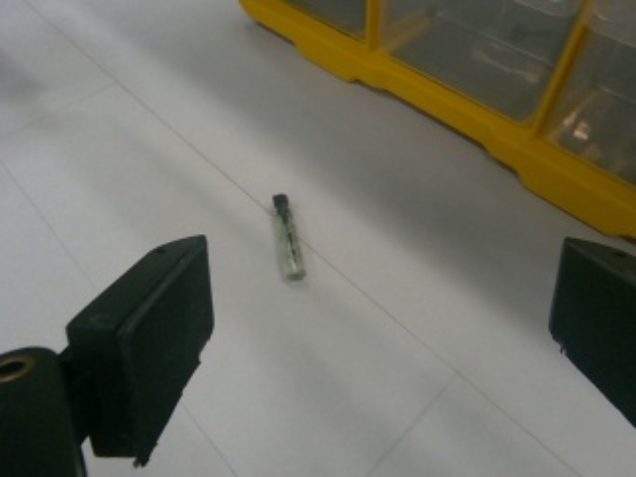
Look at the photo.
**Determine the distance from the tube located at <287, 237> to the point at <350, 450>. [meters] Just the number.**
0.105

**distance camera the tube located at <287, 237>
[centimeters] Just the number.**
22.7

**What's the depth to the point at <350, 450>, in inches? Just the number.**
6.8

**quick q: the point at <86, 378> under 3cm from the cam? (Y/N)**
N

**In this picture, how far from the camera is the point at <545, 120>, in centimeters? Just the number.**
21.6

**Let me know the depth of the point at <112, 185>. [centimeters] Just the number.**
26.3

